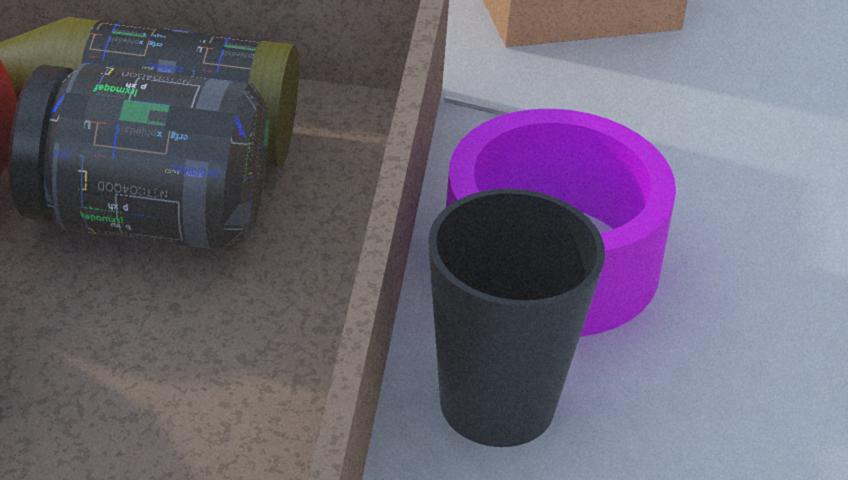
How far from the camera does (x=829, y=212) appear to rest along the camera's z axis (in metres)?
0.83

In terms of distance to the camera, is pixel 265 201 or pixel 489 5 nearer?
pixel 265 201

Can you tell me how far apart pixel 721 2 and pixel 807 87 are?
82 millimetres

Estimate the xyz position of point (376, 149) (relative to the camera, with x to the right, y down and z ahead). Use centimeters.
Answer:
(-2.2, -4.3, 84.6)

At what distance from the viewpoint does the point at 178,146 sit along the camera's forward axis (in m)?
0.73

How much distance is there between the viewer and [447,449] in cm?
71.0

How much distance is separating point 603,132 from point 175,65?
0.19 m

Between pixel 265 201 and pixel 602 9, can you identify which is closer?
pixel 265 201

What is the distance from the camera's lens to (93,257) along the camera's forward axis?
778 millimetres

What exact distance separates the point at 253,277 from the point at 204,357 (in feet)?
0.17

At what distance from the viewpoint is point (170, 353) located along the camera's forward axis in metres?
0.74

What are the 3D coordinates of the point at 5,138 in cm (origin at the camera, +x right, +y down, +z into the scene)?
(-17.9, -4.3, 77.0)

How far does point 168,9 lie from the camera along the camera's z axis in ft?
2.85

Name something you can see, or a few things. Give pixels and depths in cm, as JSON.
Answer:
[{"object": "jar", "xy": [140, 154], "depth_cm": 73.2}]

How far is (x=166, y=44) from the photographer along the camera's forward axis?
804mm

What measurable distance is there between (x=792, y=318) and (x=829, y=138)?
135mm

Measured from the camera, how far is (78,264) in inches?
30.48

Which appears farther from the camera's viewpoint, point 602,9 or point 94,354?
point 602,9
